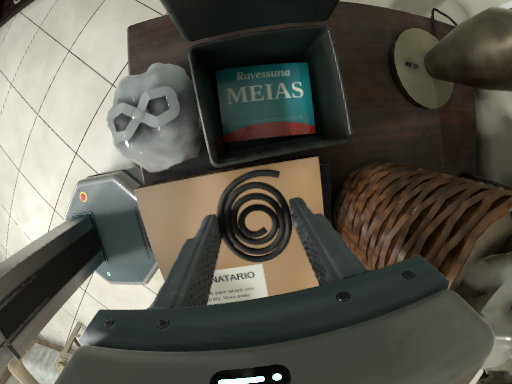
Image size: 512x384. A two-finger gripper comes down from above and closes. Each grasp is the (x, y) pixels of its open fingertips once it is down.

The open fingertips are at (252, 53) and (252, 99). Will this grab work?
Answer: No

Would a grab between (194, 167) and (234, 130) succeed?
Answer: Yes

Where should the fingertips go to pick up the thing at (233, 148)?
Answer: [[295, 128], [297, 163]]

